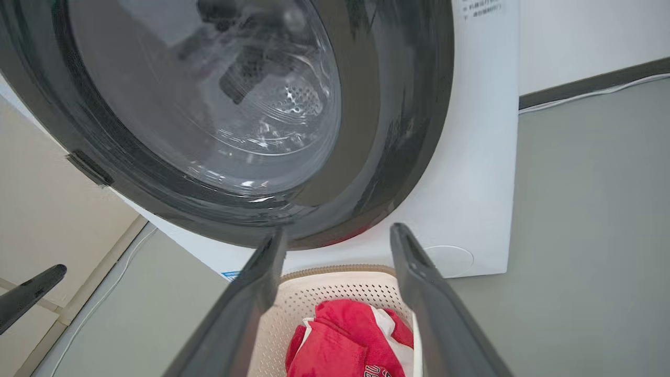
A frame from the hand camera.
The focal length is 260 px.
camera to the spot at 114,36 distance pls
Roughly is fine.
27 centimetres

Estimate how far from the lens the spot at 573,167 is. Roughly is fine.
56 centimetres

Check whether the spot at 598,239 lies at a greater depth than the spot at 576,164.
no

